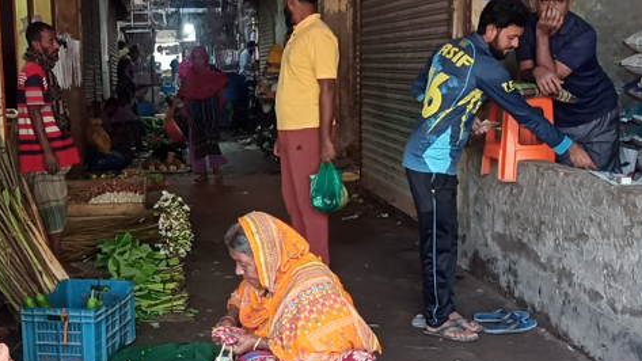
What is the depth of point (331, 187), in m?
5.566
